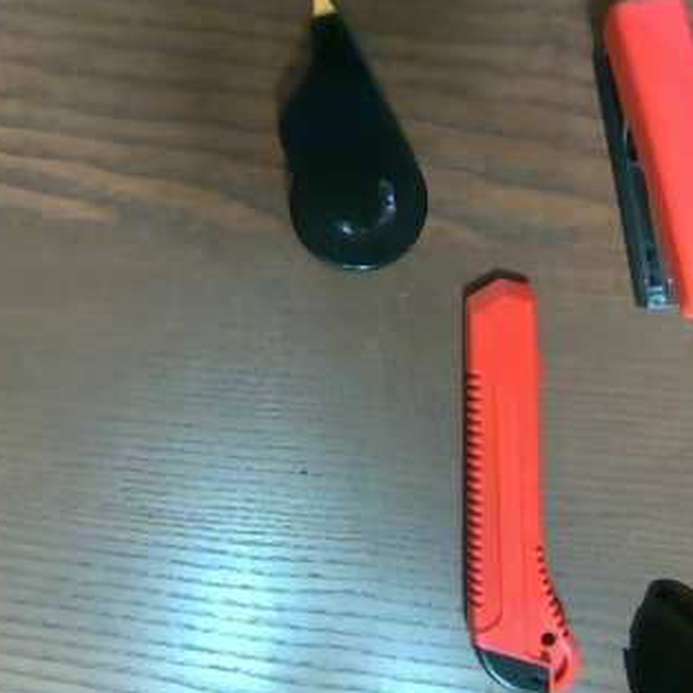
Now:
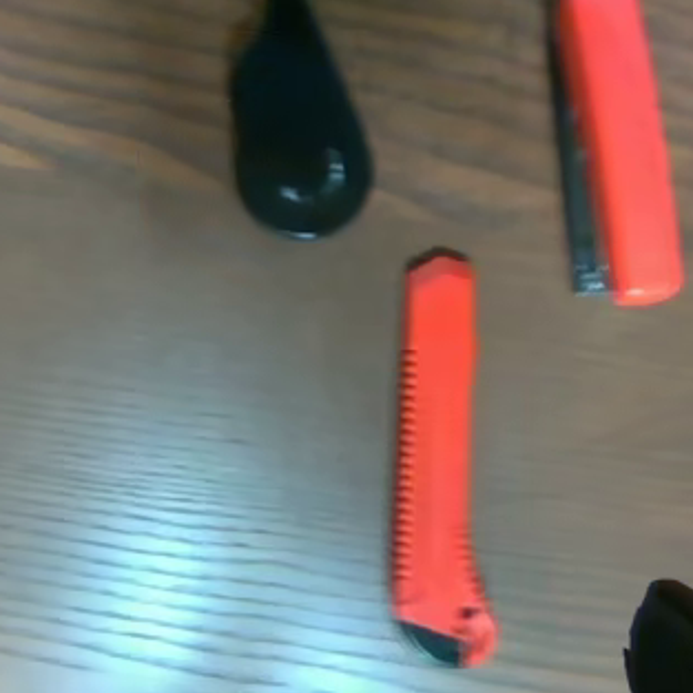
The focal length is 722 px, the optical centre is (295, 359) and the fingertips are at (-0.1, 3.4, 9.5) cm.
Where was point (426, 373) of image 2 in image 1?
[490, 396]
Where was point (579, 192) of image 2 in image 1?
[637, 206]
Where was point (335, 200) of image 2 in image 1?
[390, 231]
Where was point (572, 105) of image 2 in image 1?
[625, 119]
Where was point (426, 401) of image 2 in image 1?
[491, 425]
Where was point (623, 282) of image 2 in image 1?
[688, 295]
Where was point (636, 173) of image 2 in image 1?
out of view
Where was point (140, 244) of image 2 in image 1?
[203, 285]
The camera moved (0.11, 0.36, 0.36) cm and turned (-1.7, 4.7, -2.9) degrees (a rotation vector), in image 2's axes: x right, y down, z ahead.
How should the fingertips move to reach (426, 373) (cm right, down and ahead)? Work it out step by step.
In image 1: (490, 396)
Lens distortion: small
Corrected for the turn = (490, 396) rotated by (1.7, -4.7, 2.9) degrees = (426, 382)
Shift in y = 382 − 373 = 9 px, too small to triangulate
Depth ≈ 25.4 cm
Right of the camera = (x − centre x) × depth / focal length = (426 − 295) × 25.4 / 722 = 4.6 cm
Down from the camera = (y − centre y) × depth / focal length = (373 − 359) × 25.4 / 722 = 0.5 cm
From the fingertips = (right, down, depth) − fingertips = (4.6, 0.5, 25.4) − (-0.1, 3.4, 9.5) = (4.7, -2.9, 15.9) cm
Between the fingers? no
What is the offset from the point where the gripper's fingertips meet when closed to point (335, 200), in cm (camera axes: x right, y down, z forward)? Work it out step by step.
In image 1: (390, 231)
Lens distortion: small, but the shift is too small to rely on once the turn is undone
Depth ≈ 23.9 cm
Right of the camera = (x − centre x) × depth / focal length = (335 − 295) × 23.9 / 722 = 1.3 cm
Down from the camera = (y − centre y) × depth / focal length = (200 − 359) × 23.9 / 722 = -5.3 cm
From the fingertips = (right, down, depth) − fingertips = (1.3, -5.3, 23.9) − (-0.1, 3.4, 9.5) = (1.4, -8.7, 14.4) cm
Between the fingers? no
